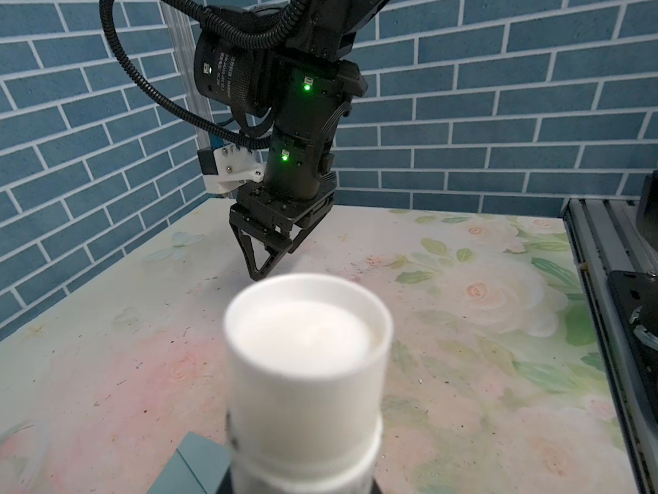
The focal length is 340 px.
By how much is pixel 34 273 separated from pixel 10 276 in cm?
3.2

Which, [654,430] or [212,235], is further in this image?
[212,235]

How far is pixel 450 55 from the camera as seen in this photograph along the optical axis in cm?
57.3

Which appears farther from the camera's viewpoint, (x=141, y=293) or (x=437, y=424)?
(x=141, y=293)

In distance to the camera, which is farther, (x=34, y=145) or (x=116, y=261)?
(x=116, y=261)

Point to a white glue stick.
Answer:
(305,373)

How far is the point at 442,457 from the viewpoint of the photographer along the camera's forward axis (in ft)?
0.899

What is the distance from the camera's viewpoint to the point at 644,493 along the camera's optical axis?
26.3cm

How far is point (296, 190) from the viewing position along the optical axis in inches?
12.28

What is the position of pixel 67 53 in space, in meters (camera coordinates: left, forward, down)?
(0.417, 0.513, -0.286)

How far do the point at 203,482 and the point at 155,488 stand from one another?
4.3cm

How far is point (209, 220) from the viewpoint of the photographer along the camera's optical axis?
70.0 centimetres

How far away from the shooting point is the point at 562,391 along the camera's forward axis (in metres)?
0.319

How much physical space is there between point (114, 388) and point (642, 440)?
1.620ft

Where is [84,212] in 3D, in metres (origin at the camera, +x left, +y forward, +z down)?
(0.432, 0.553, -0.056)

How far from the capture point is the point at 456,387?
0.327 meters

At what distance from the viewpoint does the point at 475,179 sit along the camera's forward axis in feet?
2.129

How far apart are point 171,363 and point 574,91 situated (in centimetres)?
65.9
